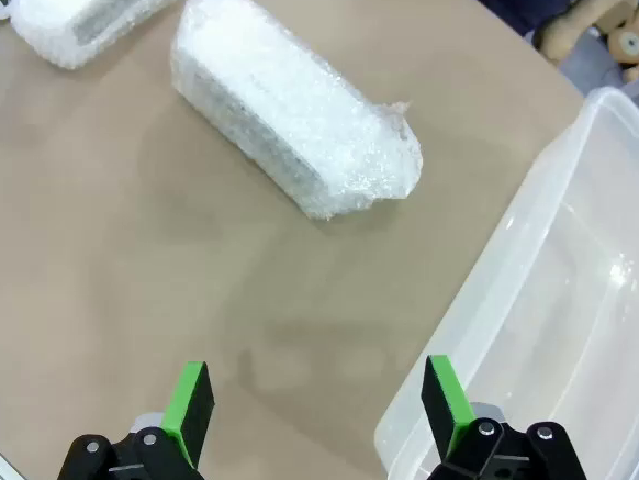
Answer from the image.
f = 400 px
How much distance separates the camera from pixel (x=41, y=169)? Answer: 24.7 cm.
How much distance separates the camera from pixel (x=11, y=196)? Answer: 23.9 cm.
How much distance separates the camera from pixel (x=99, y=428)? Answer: 22.4 cm.
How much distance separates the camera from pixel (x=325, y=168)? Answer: 20.4 cm.
